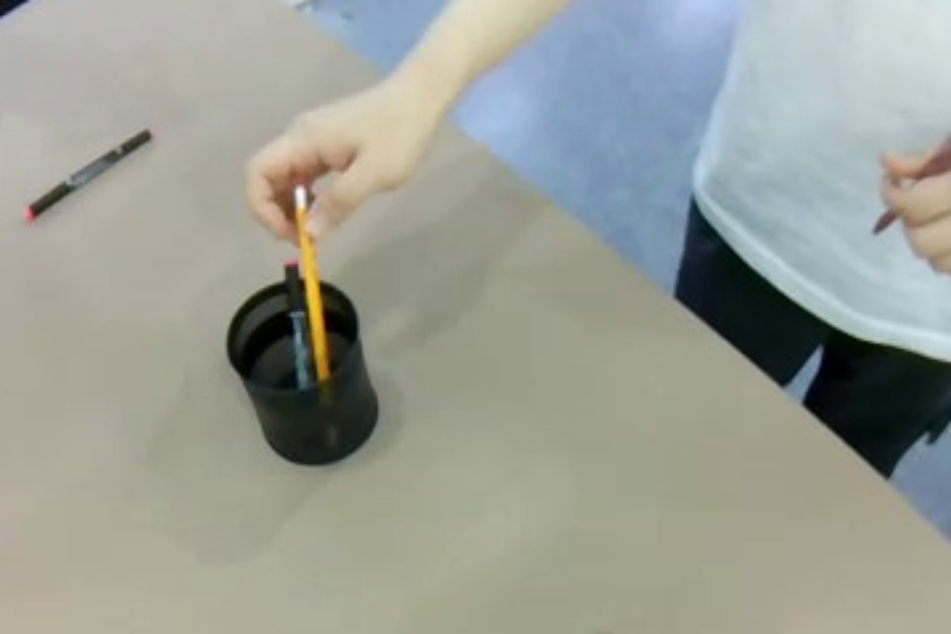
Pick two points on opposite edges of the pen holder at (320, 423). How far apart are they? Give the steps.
Actual size ≈ 12.0 cm
Edges: (280, 283), (322, 463)
Size in the image = sqrt((322 - 280)^2 + (463 - 283)^2) = 185 px
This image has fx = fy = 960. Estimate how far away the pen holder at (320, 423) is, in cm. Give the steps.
Distance = focal length * actual size / size in the image = 960 * 12.0 / 185 = 62.3 cm
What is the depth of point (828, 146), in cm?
64.9
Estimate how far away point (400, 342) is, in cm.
67.9
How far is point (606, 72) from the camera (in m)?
2.15
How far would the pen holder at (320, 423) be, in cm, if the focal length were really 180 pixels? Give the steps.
Distance = focal length * actual size / size in the image = 180 * 12.0 / 185 = 11.7 cm
